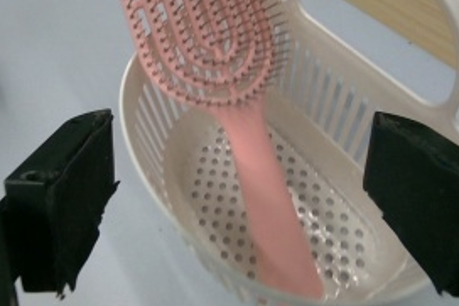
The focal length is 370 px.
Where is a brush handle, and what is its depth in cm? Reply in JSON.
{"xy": [287, 273], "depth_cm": 17.2}
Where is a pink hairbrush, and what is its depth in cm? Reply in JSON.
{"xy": [198, 7], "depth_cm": 16.5}
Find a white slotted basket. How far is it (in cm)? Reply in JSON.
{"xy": [329, 92], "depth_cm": 20.0}
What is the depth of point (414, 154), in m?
0.079
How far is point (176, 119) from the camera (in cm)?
22.9
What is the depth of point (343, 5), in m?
0.333
